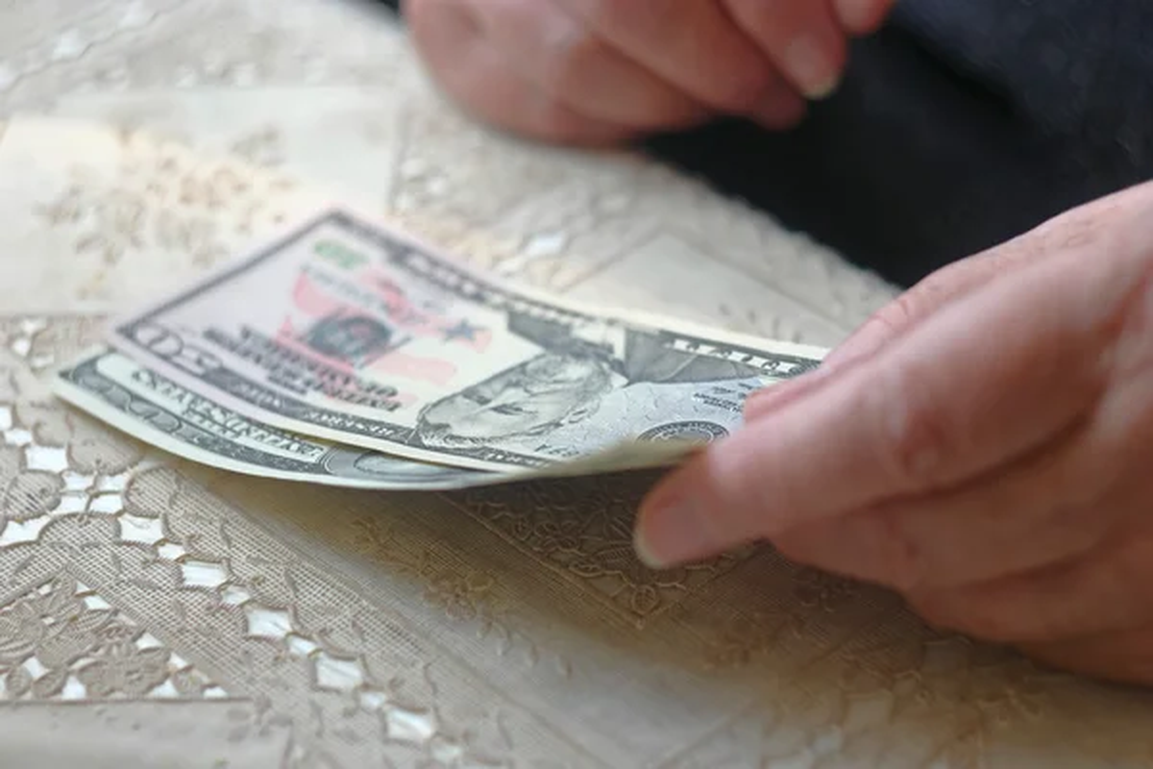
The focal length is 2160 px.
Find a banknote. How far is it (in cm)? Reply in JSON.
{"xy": [442, 358], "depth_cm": 37.0}
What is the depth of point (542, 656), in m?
0.31
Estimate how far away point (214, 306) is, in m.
0.39
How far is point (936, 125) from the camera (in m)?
0.41
